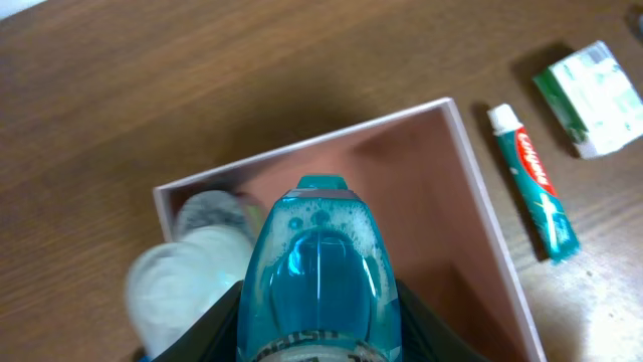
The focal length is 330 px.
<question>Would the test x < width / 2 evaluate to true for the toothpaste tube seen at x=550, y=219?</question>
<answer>no</answer>
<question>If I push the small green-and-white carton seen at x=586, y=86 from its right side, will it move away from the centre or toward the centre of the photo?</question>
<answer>toward the centre</answer>
